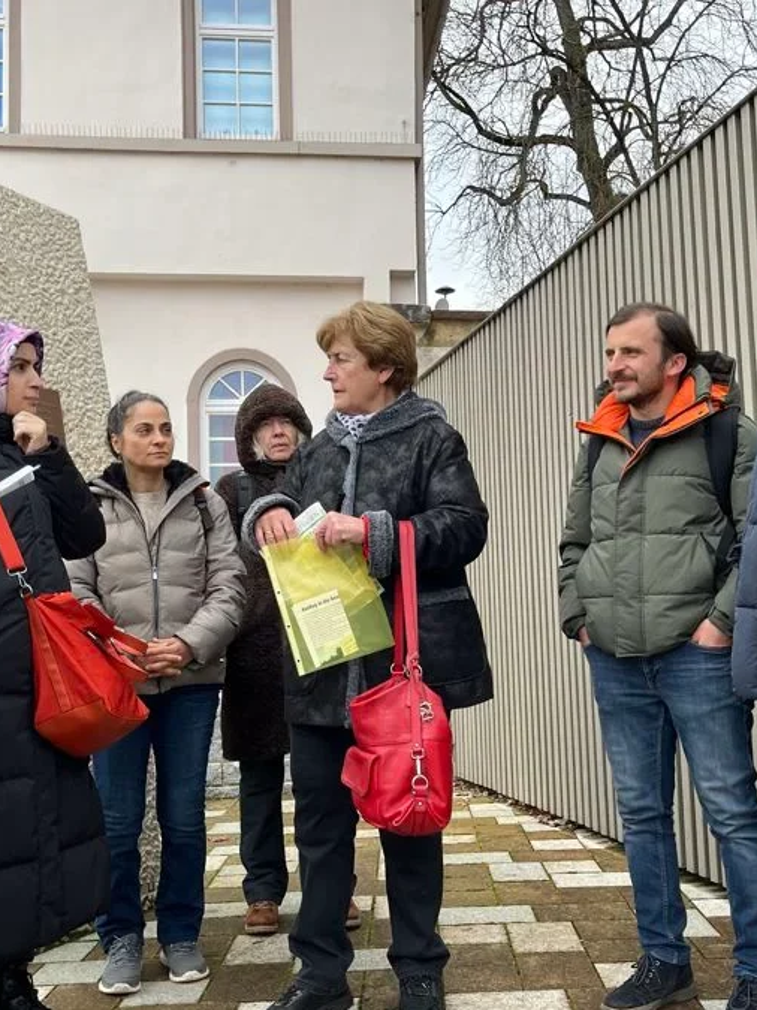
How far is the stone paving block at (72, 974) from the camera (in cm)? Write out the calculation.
Endpoints: (33, 976), (101, 971)
Real span ≈ 21.9 cm
Apparent span = √((101 − 33)² + (976 − 971)²) = 68 px
Focal length ≈ 1120 px
Distance = focal length × real span ÷ apparent span = 1120 × 21.9 ÷ 68 = 360.7 cm
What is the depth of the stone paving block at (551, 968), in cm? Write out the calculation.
Endpoints: (521, 975), (596, 972)
Real span ≈ 22.9 cm
Apparent span = √((596 − 521)² + (975 − 972)²) = 75 px
Distance = focal length × real span ÷ apparent span = 1120 × 22.9 ÷ 75 = 342.0 cm
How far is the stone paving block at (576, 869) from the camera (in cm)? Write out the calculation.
Endpoints: (546, 871), (601, 868)
Real span ≈ 23.4 cm
Apparent span = √((601 − 546)² + (871 − 868)²) = 55 px
Distance = focal length × real span ÷ apparent span = 1120 × 23.4 ÷ 55 = 476.5 cm
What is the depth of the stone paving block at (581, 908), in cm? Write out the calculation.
Endpoints: (529, 905), (632, 905)
Real span ≈ 37.0 cm
Apparent span = 632 − 529 = 103 px
Distance = focal length × real span ÷ apparent span = 1120 × 37.0 ÷ 103 = 402.3 cm
